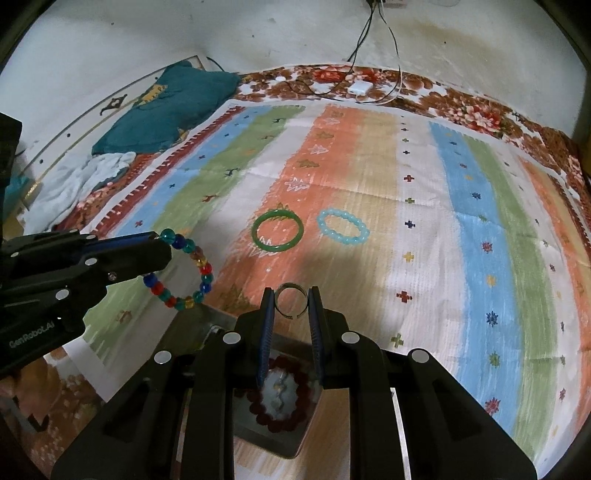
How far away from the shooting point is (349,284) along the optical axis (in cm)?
25.5

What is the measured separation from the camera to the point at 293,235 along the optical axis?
0.309m

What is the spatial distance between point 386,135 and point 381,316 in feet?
1.434

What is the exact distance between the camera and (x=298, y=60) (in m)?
0.805

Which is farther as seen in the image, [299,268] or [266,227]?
[266,227]

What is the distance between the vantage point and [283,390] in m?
0.184

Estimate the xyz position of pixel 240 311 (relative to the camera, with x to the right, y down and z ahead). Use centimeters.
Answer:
(-6.2, 8.0, 24.7)

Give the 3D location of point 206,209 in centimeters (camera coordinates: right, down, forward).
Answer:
(-15.0, -5.6, 36.2)

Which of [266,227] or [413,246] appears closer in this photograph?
[413,246]

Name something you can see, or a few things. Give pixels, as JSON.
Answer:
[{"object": "multicoloured glass-bead bracelet", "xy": [183, 271]}, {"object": "thin silver metal ring", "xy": [292, 299]}]

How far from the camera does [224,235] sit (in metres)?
0.321

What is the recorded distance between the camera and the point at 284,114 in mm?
593

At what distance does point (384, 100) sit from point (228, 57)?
33.74 inches

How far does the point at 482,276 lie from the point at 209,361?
332 mm

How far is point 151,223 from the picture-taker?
357 mm

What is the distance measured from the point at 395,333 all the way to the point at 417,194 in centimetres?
24.0

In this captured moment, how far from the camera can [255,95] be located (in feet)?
2.434
